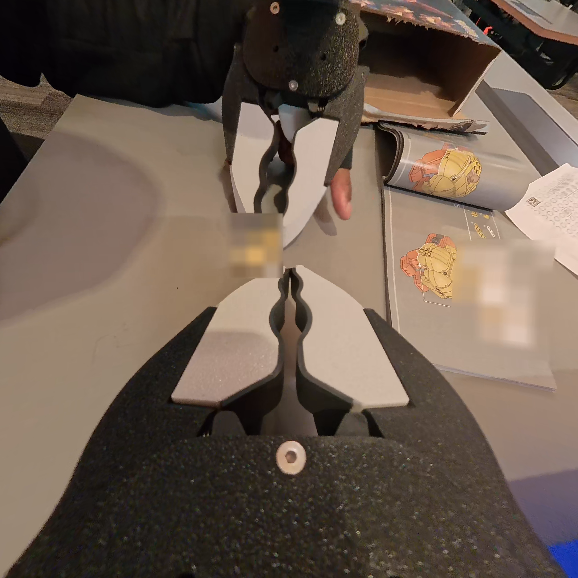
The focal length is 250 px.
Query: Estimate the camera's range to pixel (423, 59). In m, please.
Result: About 0.454 metres from the camera.
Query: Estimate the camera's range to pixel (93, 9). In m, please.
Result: About 0.215 metres from the camera.
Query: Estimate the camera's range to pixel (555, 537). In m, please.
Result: About 0.139 metres from the camera.
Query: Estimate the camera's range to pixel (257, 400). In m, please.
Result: About 0.069 metres from the camera.
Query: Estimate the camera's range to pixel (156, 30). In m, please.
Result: About 0.223 metres from the camera.
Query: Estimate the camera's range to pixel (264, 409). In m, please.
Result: About 0.075 metres from the camera.
